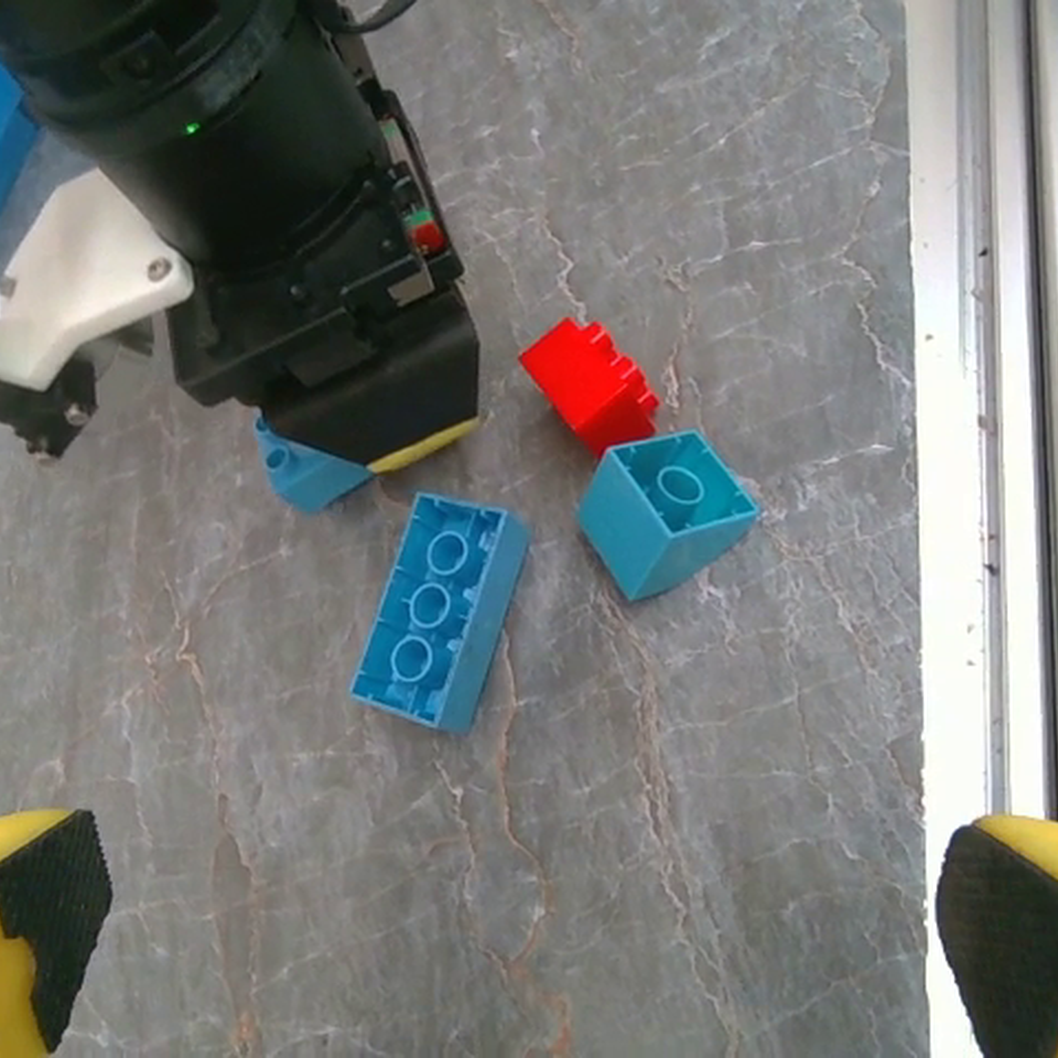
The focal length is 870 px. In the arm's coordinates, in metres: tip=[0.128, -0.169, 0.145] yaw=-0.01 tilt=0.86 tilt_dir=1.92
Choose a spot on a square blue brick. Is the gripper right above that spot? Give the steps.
Square blue brick: pixel (668, 512)
Going straight down, the gripper lands at: (743, 840)
Gap right in the image ≈ -0.009 m
Gap up in the image ≈ 0.082 m
Image right, in the arm's axes = (cos(yaw), sin(yaw)) = (cos(-0.01), sin(-0.01)) = (1.000, -0.010)
Image up, in the arm's axes = (-sin(yaw), cos(yaw)) = (0.010, 1.000)
Move = gap right × image right + gap up × image up = -0.009 × (1.000, -0.010) + 0.082 × (0.010, 1.000) = (-0.008, 0.082) m
New position = tip + move = (0.128, -0.169) + (-0.008, 0.082) = (0.120, -0.087) m
Length of the move = √((-0.008)² + 0.082²) = 0.082 m
Lined up (within 0.02 m)? 0.082 ≥ 0.02, so no
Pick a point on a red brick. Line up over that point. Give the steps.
Red brick: pixel (589, 389)
Going straight down, the gripper lands at: (743, 840)
Gap right in the image ≈ -0.026 m
Gap up in the image ≈ 0.117 m
Image right, in the arm's axes = (cos(yaw), sin(yaw)) = (cos(-0.01), sin(-0.01)) = (1.000, -0.010)
Image up, in the arm's axes = (-sin(yaw), cos(yaw)) = (0.010, 1.000)
Move = gap right × image right + gap up × image up = -0.026 × (1.000, -0.010) + 0.117 × (0.010, 1.000) = (-0.025, 0.117) m
New position = tip + move = (0.128, -0.169) + (-0.025, 0.117) = (0.103, -0.052) m
Length of the move = √((-0.025)² + 0.117²) = 0.120 m
Lined up already (within 0.02 m)? 0.120 ≥ 0.02, so no
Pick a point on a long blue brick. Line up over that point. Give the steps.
Long blue brick: pixel (439, 611)
Going straight down, the gripper lands at: (743, 840)
Gap right in the image ≈ -0.082 m
Gap up in the image ≈ 0.065 m
Image right, in the arm's axes = (cos(yaw), sin(yaw)) = (cos(-0.01), sin(-0.01)) = (1.000, -0.010)
Image up, in the arm's axes = (-sin(yaw), cos(yaw)) = (0.010, 1.000)
Move = gap right × image right + gap up × image up = -0.082 × (1.000, -0.010) + 0.065 × (0.010, 1.000) = (-0.081, 0.066) m
New position = tip + move = (0.128, -0.169) + (-0.081, 0.066) = (0.047, -0.103) m
Length of the move = √((-0.081)² + 0.066²) = 0.104 m
Lined up already (within 0.02 m)? 0.104 ≥ 0.02, so no
